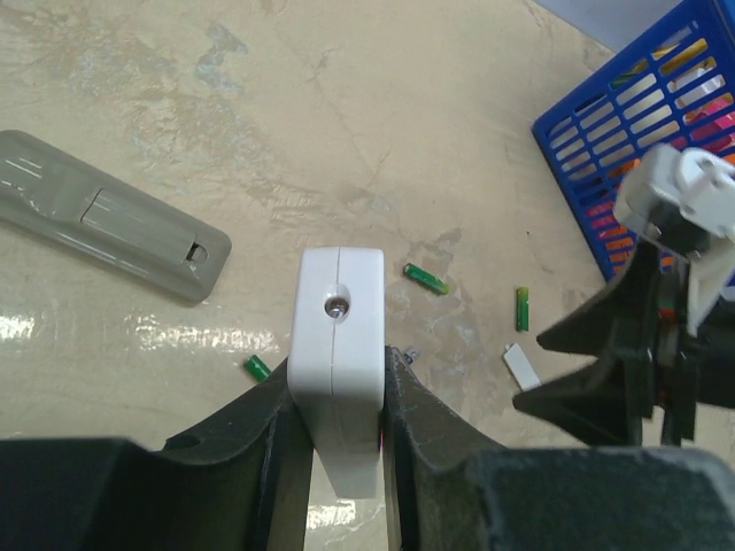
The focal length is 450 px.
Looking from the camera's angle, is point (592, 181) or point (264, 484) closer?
point (264, 484)

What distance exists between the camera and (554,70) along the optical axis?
58.6cm

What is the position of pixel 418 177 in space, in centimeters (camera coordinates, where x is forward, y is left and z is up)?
(40.7, -4.0, 9.3)

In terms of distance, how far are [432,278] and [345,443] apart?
26.5 cm

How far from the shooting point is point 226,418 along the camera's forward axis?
8.4cm

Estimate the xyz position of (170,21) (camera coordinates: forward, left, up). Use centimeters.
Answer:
(31.5, 14.6, 18.4)

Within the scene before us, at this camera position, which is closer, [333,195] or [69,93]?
[69,93]

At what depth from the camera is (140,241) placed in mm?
250

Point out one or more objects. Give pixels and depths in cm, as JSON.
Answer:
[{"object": "bench", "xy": [345, 138], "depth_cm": 37.3}, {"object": "slim white plastic remote control", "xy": [335, 304], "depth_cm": 9.8}]

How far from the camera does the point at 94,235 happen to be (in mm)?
240

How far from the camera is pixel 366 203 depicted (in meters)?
0.37

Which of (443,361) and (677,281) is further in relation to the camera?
(443,361)

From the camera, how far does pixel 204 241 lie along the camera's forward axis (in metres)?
0.27

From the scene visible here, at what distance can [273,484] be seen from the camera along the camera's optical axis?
0.243 ft

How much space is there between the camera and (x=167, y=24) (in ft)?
1.03

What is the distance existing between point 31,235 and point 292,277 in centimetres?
15.1

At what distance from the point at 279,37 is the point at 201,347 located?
0.26 meters

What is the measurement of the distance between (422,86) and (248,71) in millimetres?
178
